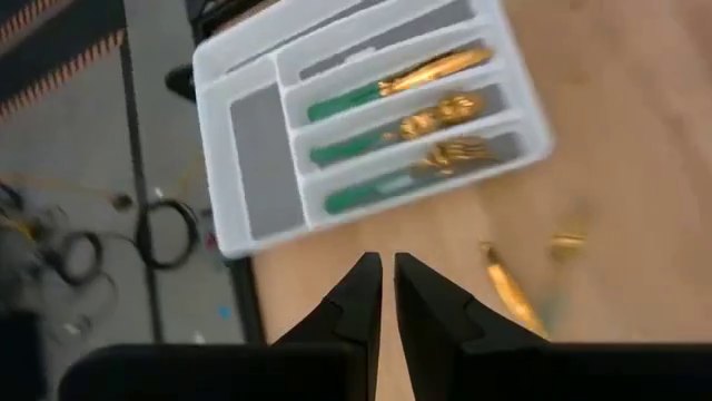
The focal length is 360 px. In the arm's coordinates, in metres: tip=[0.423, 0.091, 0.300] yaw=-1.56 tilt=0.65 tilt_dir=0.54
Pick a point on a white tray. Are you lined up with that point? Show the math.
White tray: at (315, 48)
Where the gripper would land, going straight down: (471, 275)
Gap right in the picture ≈ -0.171 m
Gap up in the picture ≈ 0.289 m
Picture right, in the arm's axes = (cos(yaw), sin(yaw)) = (cos(-1.56), sin(-1.56)) = (0.011, -1.000)
Picture up, in the arm's axes = (-sin(yaw), cos(yaw)) = (1.000, 0.011)
Move = gap right · picture right + gap up · picture up = -0.171 · (0.011, -1.000) + 0.289 · (1.000, 0.011) = (0.287, 0.174) m
New position = tip + move = (0.423, 0.091) + (0.287, 0.174) = (0.710, 0.265) m
Distance to move = √(0.287² + 0.174²) = 0.336 m
Lined up (within 0.02 m)? 0.336 ≥ 0.02, so no
